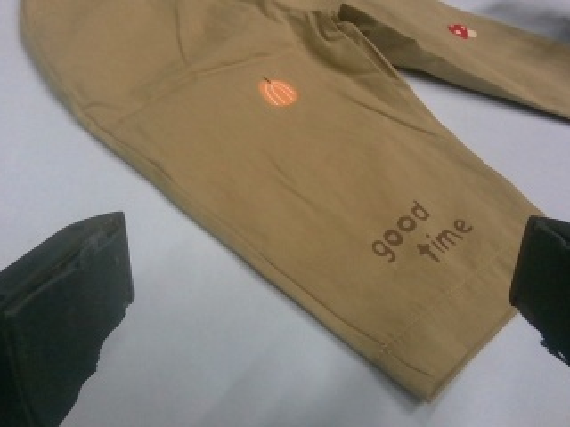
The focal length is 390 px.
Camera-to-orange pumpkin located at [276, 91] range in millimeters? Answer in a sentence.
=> It's 246 millimeters away.
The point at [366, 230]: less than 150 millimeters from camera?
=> no
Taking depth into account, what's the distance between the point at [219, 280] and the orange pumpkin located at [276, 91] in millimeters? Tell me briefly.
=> Estimated: 138 millimeters.
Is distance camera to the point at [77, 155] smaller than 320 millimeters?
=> yes
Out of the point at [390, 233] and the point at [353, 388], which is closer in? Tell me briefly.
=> The point at [353, 388], I think.
